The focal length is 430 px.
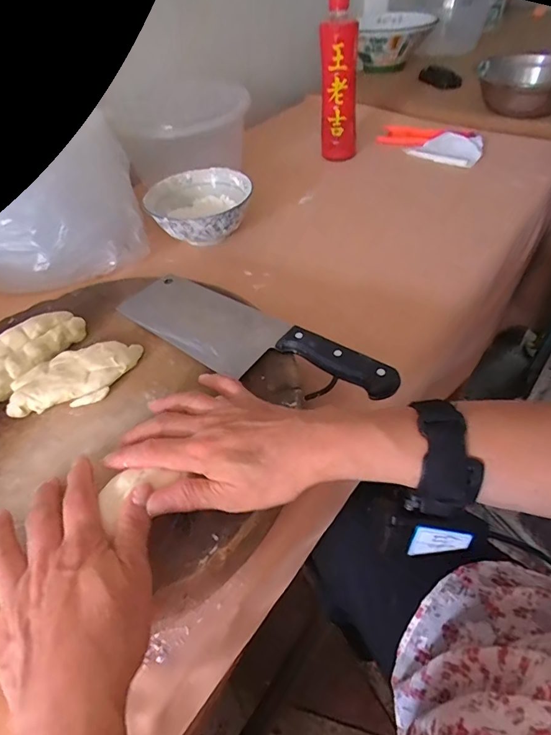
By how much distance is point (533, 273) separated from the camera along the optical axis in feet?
2.90

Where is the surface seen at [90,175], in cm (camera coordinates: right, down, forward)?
(-23.1, -24.0, 53.2)

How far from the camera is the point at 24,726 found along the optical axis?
19.1 centimetres

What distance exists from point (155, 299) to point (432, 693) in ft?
1.45

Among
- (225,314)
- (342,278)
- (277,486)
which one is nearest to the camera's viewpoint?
(277,486)

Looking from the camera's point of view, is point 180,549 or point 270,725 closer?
point 180,549

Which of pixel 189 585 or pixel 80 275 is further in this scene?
pixel 80 275

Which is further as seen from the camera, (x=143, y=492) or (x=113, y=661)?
(x=143, y=492)

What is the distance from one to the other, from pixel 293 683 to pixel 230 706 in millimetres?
125

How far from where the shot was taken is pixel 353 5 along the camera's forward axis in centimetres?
120.7

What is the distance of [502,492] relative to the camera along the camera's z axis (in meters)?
0.26

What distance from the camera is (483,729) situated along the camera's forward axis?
245 millimetres

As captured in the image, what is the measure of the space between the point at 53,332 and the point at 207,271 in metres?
0.22

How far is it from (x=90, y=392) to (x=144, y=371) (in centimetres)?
4.9

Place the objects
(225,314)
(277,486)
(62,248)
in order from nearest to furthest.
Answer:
(277,486), (225,314), (62,248)

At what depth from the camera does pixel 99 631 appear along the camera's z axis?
21.3 cm

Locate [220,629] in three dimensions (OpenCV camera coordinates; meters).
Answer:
(-0.036, 0.173, 0.289)

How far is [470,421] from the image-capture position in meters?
0.26

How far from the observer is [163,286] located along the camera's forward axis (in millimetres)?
478

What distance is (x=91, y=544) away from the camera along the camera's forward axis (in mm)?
250

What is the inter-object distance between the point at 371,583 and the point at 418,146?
0.71m

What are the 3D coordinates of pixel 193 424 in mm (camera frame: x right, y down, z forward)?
(-57, 39, 302)

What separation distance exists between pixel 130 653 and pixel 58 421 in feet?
0.68
